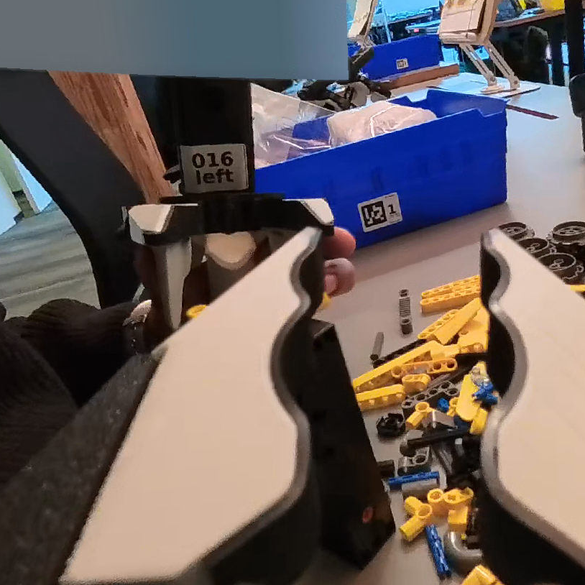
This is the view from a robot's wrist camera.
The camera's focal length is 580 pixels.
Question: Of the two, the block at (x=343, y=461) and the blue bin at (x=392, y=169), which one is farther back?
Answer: the blue bin

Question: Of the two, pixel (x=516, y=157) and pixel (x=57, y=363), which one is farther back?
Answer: pixel (x=516, y=157)

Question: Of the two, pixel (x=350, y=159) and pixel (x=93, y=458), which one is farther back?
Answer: pixel (x=350, y=159)

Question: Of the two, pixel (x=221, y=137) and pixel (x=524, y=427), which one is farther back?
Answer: pixel (x=221, y=137)

